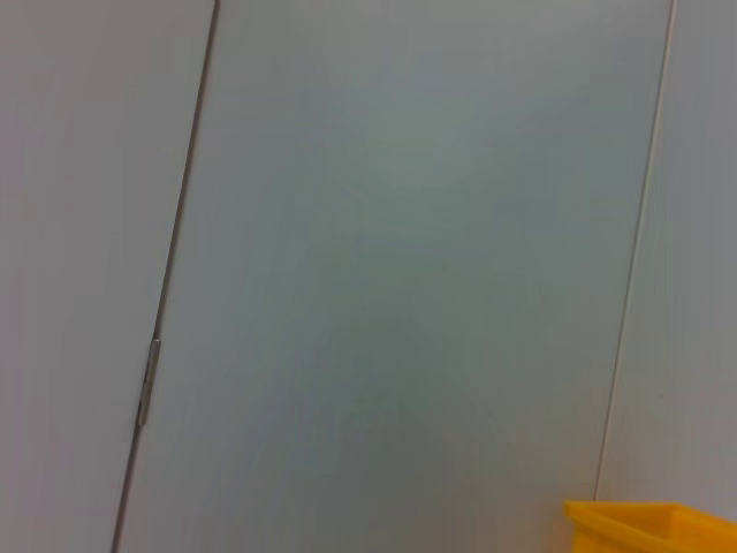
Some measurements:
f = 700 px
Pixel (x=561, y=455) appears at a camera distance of 22 inches.
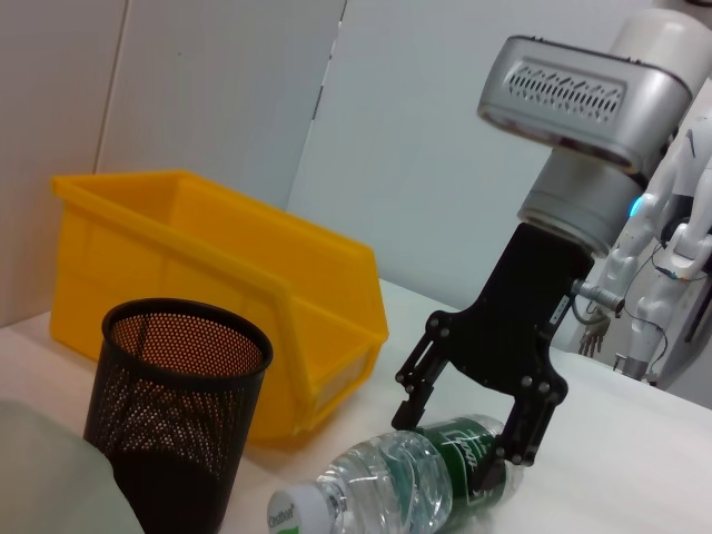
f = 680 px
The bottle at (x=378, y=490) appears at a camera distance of 14 inches.
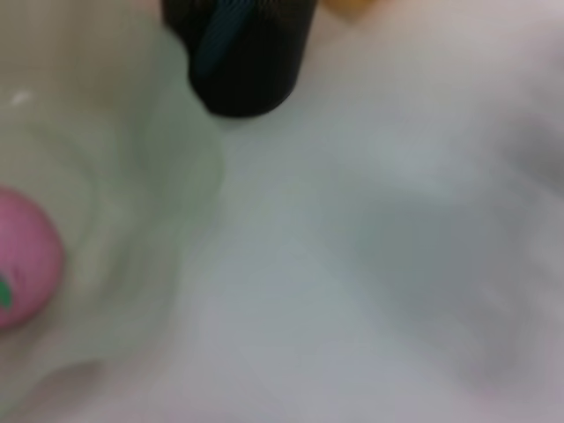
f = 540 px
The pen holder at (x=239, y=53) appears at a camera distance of 10 inches.
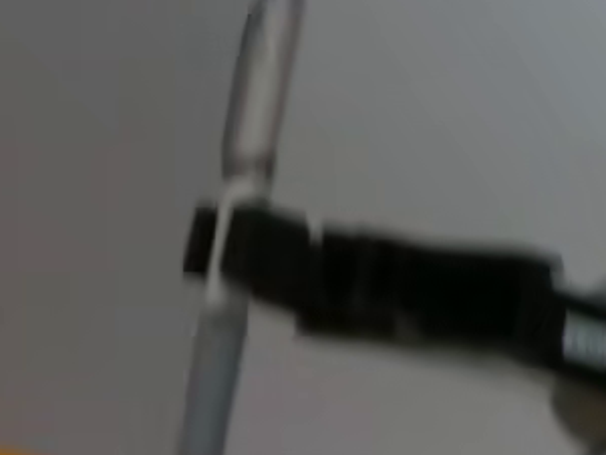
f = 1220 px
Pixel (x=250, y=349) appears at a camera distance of 34 inches.
